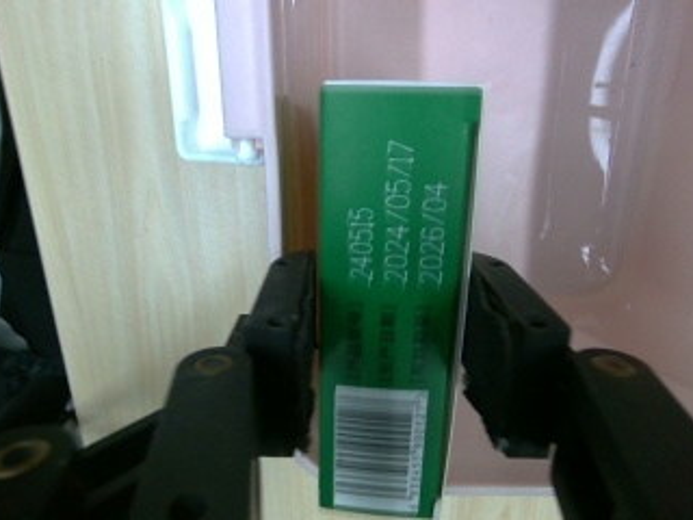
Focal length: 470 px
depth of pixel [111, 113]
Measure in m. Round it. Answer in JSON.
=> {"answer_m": 0.22}
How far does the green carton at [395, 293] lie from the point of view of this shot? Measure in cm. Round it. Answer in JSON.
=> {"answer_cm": 9}
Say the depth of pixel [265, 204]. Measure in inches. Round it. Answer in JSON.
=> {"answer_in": 9}
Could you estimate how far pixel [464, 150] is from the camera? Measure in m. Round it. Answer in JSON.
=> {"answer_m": 0.08}
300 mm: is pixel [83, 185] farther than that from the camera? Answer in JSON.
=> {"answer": false}
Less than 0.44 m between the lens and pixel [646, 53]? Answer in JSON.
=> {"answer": true}
